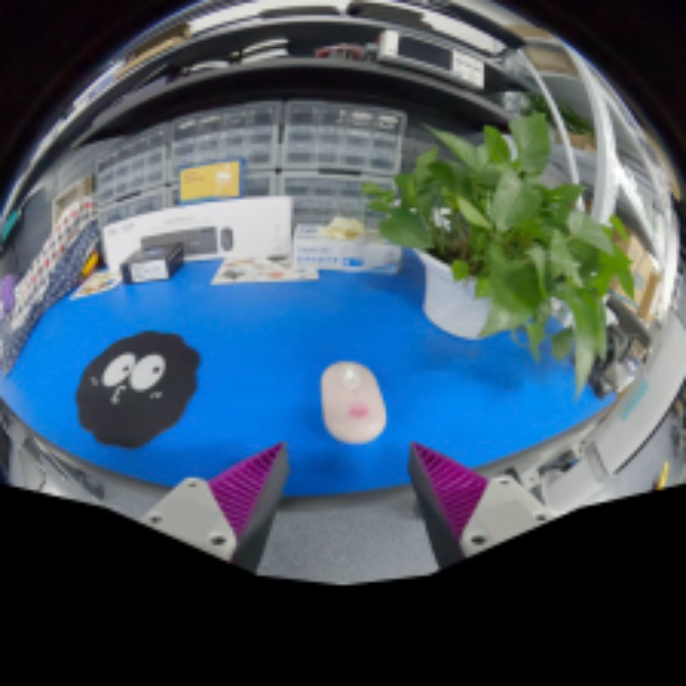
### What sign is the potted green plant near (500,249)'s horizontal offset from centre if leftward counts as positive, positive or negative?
negative

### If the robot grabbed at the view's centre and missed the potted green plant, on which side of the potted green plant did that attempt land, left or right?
left

